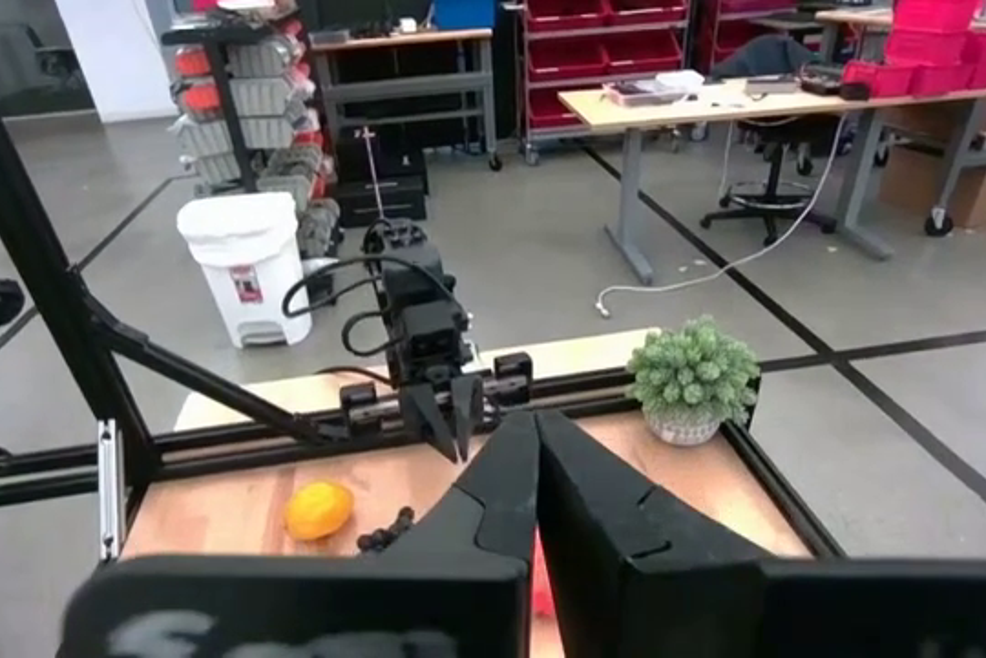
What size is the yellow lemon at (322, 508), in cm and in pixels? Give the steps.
Physical span ≈ 7.1 cm
Edge pixels: (286, 523), (350, 497)
Apparent span = sqrt((350 - 286)^2 + (523 - 497)^2) = 69 px
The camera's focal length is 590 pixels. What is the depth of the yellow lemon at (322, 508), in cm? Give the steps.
Depth = focal length * physical span / apparent span = 590 * 7.1 / 69 = 60.7 cm
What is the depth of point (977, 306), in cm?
242.4
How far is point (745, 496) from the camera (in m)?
0.649
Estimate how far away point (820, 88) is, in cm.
257.0
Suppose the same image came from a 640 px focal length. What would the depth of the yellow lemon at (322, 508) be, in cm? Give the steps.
Depth = focal length * physical span / apparent span = 640 * 7.1 / 69 = 65.9 cm
